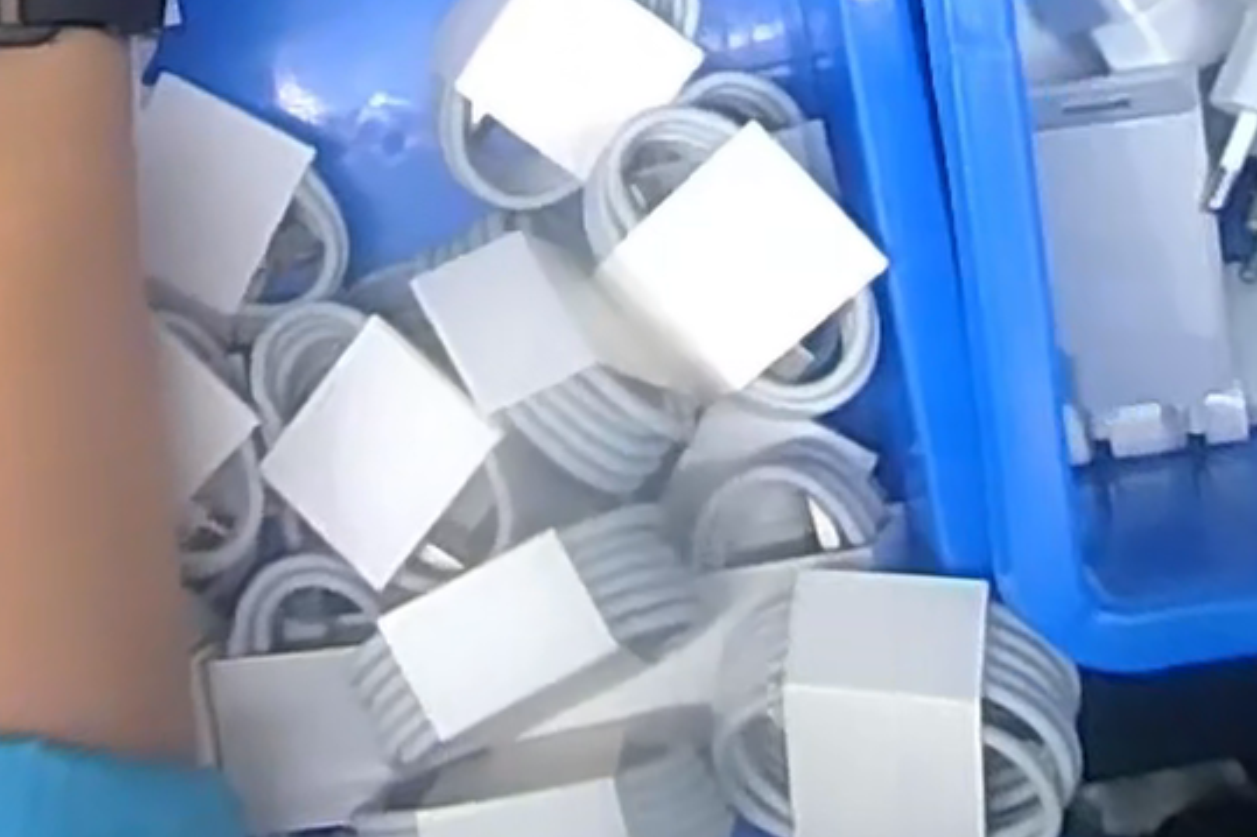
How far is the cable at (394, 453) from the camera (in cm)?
32.4
